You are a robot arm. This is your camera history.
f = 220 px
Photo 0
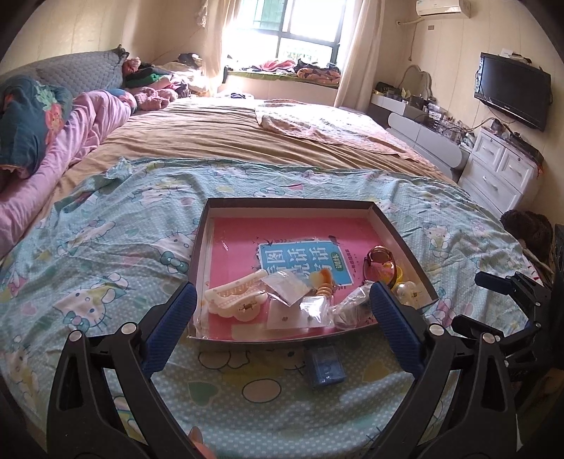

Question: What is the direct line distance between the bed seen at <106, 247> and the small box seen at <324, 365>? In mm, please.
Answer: 344 millimeters

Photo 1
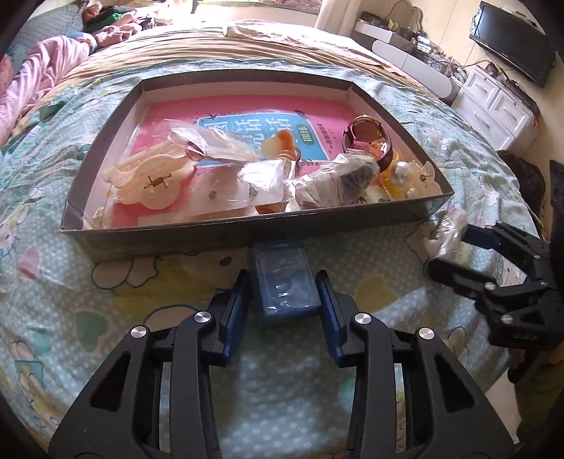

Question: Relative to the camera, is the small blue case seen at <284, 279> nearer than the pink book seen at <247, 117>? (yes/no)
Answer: yes

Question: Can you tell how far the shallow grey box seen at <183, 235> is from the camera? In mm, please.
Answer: 101 millimeters

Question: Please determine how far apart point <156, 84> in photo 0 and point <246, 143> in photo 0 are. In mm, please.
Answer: 1515 millimeters

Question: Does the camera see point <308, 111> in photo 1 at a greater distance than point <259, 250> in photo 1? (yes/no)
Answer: yes

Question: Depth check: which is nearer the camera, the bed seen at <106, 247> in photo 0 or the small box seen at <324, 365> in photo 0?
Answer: the small box

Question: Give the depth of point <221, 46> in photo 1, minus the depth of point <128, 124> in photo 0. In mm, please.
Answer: -394 millimeters

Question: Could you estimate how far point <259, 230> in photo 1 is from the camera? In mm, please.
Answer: 114 millimeters

